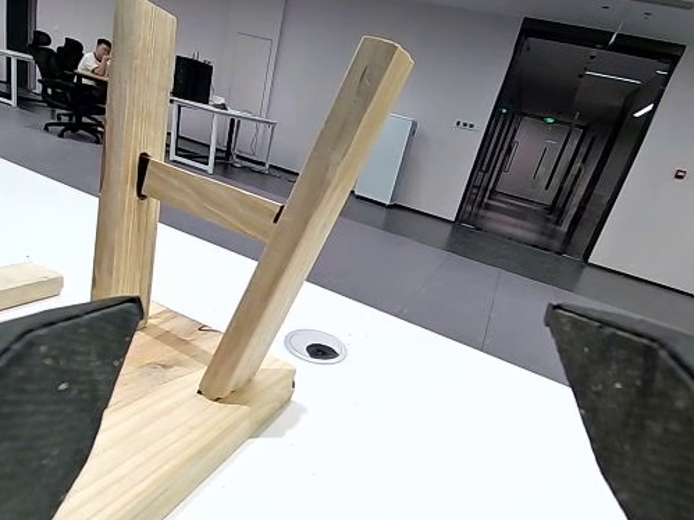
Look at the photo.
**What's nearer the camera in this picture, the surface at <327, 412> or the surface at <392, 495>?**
the surface at <392, 495>

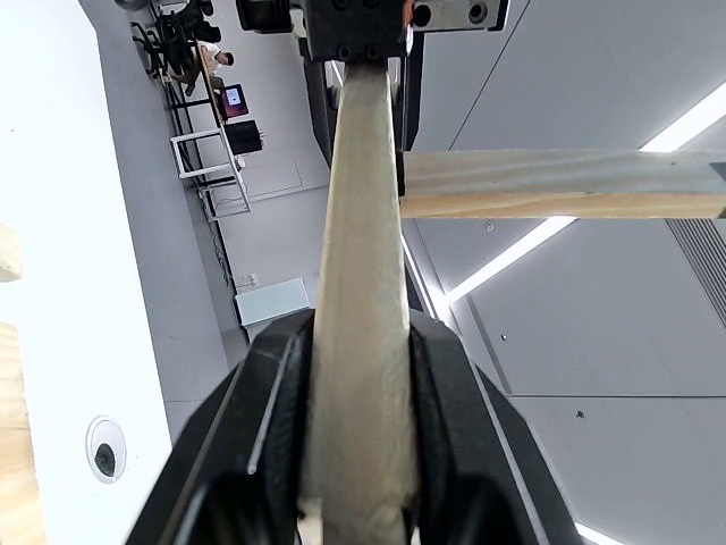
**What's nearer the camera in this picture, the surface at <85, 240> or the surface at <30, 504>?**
the surface at <30, 504>

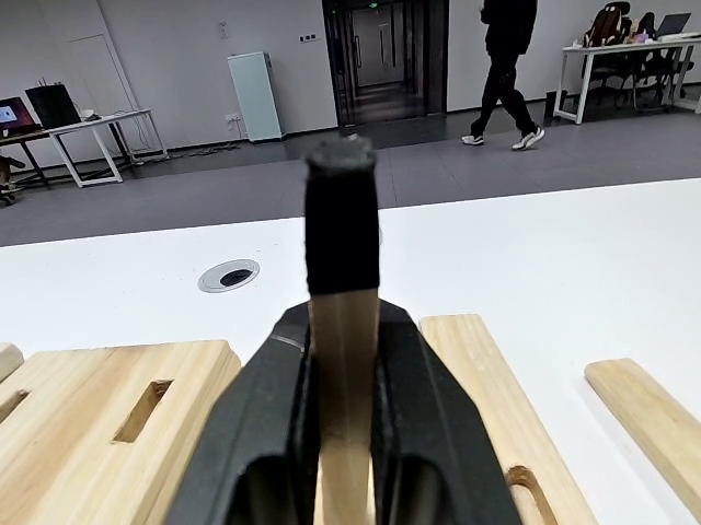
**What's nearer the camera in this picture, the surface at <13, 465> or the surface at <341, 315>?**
the surface at <341, 315>

